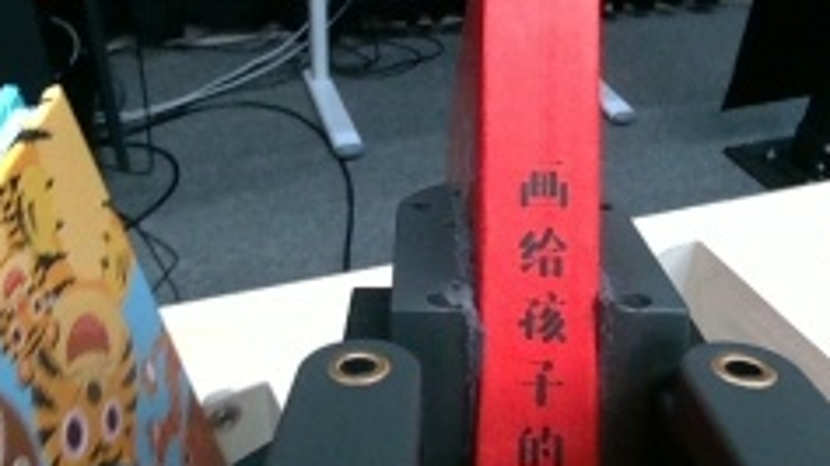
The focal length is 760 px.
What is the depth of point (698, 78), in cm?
230.4
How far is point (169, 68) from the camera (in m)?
2.127
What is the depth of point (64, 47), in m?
1.547
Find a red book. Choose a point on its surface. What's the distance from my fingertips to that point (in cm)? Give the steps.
Where the fingertips would meet: at (502, 246), depth: about 11.4 cm
Red book: at (527, 166), depth: about 7.9 cm
Ahead = object depth - fingertip depth = 7.9 - 11.4 = -3.5 cm
Right of the fingertips: about 0.0 cm
Down from the fingertips: about -1.1 cm
Straight-line distance = sqrt(ahead^2 + right^2 + down^2) = sqrt((-3.5)^2 + 0.0^2 + (-1.1)^2) = 3.7 cm
